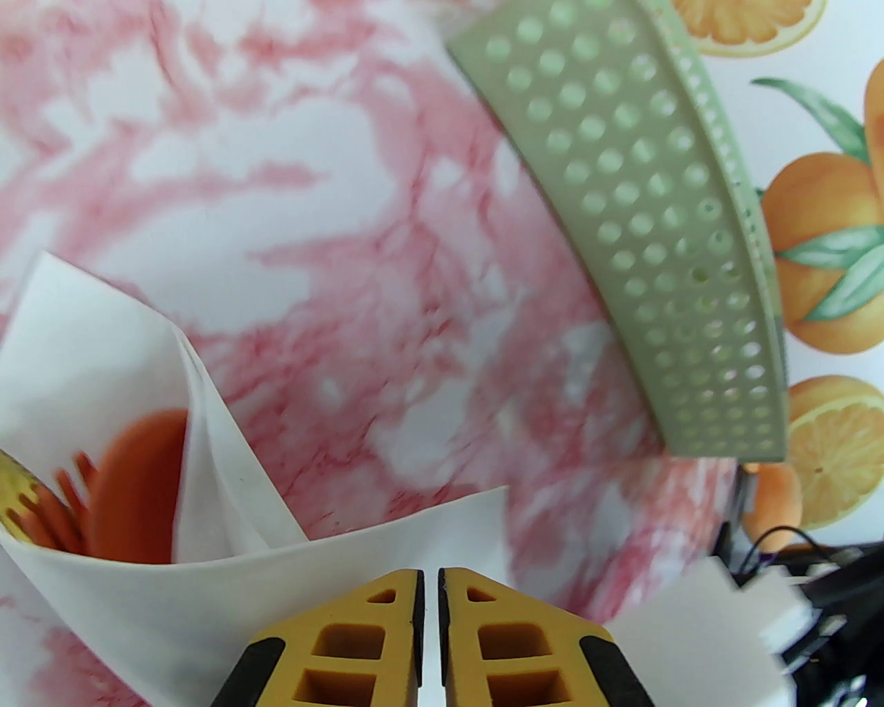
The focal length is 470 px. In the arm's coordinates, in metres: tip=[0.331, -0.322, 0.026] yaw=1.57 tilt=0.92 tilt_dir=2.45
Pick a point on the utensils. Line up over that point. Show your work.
Utensils: at (128, 484)
Where the gripper would land: (361, 555)
Error right in the picture ≈ -0.055 m
Error up in the picture ≈ 0.017 m
Picture right, in the arm's axes = (cos(yaw), sin(yaw)) = (cos(1.57), sin(1.57)) = (0.001, 1.000)
Picture up, in the arm's axes = (-sin(yaw), cos(yaw)) = (-1.000, 0.001)
Move = error right * picture right + error up * picture up = -0.055 * (0.001, 1.000) + 0.017 * (-1.000, 0.001) = (-0.017, -0.055) m
New position = tip + move = (0.331, -0.322) + (-0.017, -0.055) = (0.314, -0.377) m
Length of the move = sqrt((-0.017)^2 + (-0.055)^2) = 0.058 m
Lined up before the move (within 0.02 m)? 0.058 >= 0.02, so no
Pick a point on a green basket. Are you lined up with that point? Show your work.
Green basket: at (644, 228)
Where the gripper would land: (361, 555)
Error right in the picture ≈ 0.107 m
Error up in the picture ≈ 0.110 m
Picture right, in the arm's axes = (cos(yaw), sin(yaw)) = (cos(1.57), sin(1.57)) = (0.001, 1.000)
Picture up, in the arm's axes = (-sin(yaw), cos(yaw)) = (-1.000, 0.001)
Move = error right * picture right + error up * picture up = 0.107 * (0.001, 1.000) + 0.110 * (-1.000, 0.001) = (-0.110, 0.107) m
New position = tip + move = (0.331, -0.322) + (-0.110, 0.107) = (0.221, -0.215) m
Length of the move = sqrt((-0.110)^2 + 0.107^2) = 0.153 m
Lined up (within 0.02 m)? 0.153 >= 0.02, so no
